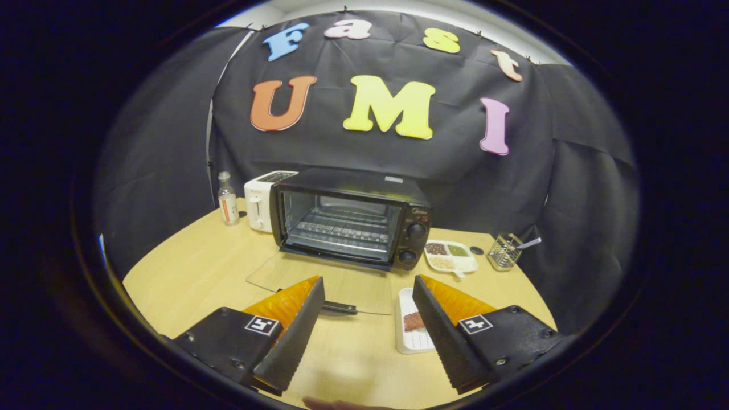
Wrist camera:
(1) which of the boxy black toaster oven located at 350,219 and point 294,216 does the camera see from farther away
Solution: Probably the boxy black toaster oven located at 350,219.
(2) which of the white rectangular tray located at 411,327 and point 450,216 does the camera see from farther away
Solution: Probably point 450,216.
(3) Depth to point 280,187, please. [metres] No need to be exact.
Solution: 0.36 metres, roughly.
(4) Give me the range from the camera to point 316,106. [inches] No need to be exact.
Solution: Point 316,106 sits about 24 inches away.
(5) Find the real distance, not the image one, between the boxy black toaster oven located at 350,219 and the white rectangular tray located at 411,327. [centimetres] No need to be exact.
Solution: Looks like 40 centimetres.
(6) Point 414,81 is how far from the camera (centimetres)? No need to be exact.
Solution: Approximately 57 centimetres.
